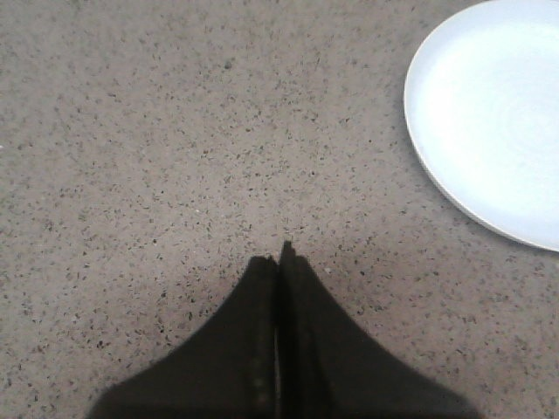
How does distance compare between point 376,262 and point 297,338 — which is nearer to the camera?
point 297,338

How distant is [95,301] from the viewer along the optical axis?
0.240 meters

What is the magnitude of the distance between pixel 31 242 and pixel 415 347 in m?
0.226

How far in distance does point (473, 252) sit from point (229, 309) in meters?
0.201

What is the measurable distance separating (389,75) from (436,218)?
0.356 feet

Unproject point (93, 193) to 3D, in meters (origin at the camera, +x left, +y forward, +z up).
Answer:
(0.116, 0.268, -0.002)

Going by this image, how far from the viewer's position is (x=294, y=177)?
270mm

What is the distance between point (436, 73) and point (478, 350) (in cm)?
17.6

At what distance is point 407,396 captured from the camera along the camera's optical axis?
0.060 meters

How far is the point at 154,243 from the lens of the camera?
25.3 centimetres

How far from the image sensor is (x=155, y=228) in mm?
258

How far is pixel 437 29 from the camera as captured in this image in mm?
289

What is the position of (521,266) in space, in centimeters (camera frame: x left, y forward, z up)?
(-13.6, 24.4, -4.3)

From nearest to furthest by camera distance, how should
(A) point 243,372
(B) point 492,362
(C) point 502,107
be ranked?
1. (A) point 243,372
2. (B) point 492,362
3. (C) point 502,107

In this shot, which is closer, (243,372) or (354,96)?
(243,372)

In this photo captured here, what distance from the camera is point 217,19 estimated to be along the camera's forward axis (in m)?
0.326

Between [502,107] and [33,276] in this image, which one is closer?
[33,276]

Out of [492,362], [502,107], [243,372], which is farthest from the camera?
[502,107]

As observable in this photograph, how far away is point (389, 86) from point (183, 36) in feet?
0.507

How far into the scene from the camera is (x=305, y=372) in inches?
2.92

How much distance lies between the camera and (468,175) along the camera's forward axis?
0.265m

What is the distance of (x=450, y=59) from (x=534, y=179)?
3.84 inches

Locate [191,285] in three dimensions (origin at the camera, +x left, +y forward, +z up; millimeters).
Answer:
(50, 243, -54)
